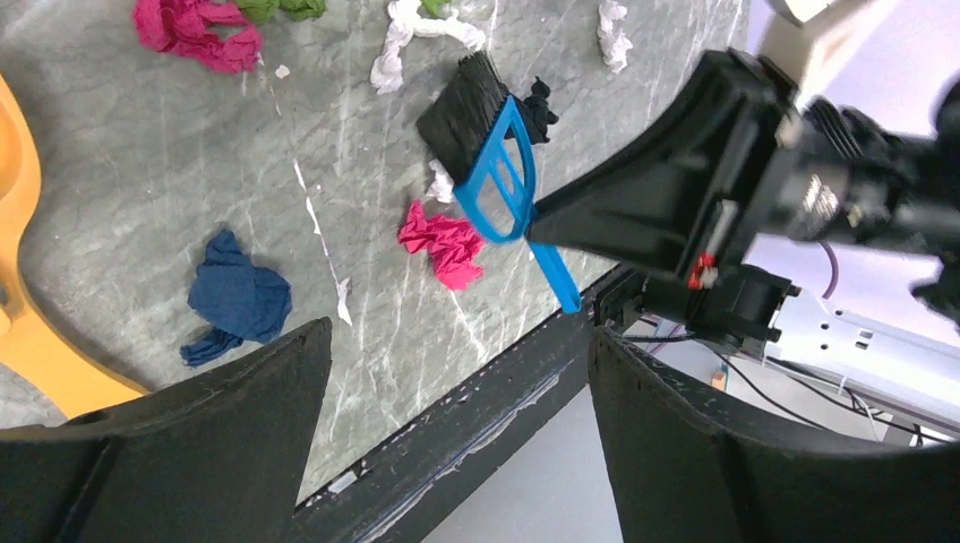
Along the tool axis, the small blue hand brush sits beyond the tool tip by 114 millimetres.
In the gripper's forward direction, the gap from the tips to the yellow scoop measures 10 millimetres.
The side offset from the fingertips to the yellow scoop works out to 161 millimetres to the left.
